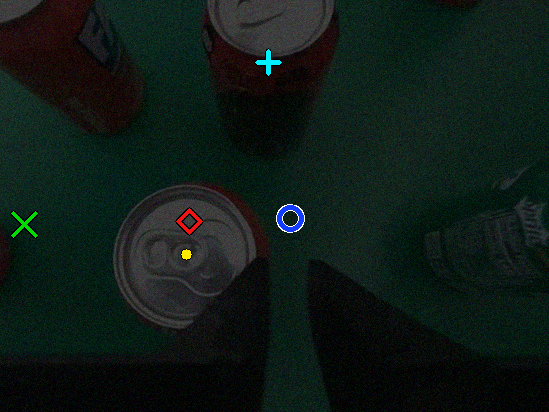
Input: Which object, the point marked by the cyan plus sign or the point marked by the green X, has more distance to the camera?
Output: the point marked by the green X
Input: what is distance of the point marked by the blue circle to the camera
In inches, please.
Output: 10.7 in
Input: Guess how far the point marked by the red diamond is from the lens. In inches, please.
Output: 5.8 in
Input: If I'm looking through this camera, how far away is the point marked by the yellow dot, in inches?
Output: 5.7 in
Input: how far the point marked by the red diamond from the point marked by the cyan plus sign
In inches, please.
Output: 3.1 in
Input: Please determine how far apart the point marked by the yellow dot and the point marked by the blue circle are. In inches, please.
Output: 5.4 in
